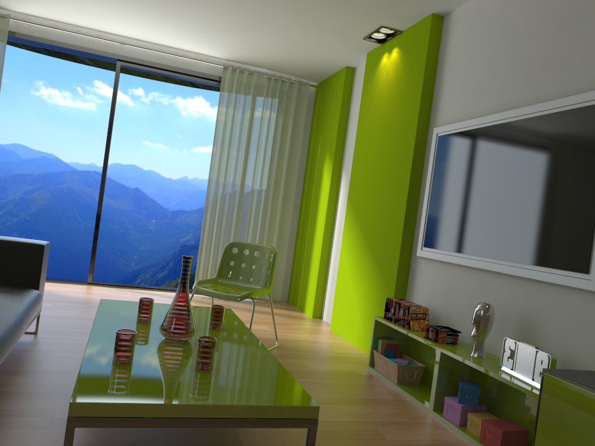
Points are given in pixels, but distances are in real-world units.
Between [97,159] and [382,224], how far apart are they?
8780mm

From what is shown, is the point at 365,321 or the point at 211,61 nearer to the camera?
the point at 365,321

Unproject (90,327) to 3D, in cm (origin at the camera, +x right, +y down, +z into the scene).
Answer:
(-152, 77, 378)

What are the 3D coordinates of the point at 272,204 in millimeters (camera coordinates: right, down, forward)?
(-291, -211, 5930)

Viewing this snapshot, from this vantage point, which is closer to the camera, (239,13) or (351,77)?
(239,13)

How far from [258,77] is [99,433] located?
4.49 m

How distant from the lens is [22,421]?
7.01 feet

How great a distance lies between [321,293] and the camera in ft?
17.6

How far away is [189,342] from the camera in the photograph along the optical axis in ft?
7.86

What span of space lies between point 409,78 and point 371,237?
130 cm

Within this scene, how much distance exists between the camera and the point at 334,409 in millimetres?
2760

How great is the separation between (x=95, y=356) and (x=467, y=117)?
2.67 m

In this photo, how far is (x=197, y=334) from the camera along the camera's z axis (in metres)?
2.58

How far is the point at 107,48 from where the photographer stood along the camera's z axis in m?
5.45

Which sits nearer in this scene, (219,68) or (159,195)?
(219,68)

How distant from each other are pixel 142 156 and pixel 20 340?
876 cm

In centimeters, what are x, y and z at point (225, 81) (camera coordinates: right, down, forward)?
(-80, -158, 574)

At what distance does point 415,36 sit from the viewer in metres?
4.00

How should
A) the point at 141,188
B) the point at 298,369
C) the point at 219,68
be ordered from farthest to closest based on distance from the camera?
the point at 141,188
the point at 219,68
the point at 298,369

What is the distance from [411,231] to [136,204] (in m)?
8.90

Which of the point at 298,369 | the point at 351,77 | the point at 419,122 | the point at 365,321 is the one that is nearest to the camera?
the point at 298,369

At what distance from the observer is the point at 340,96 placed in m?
5.39

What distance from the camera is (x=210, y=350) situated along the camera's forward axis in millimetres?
2015
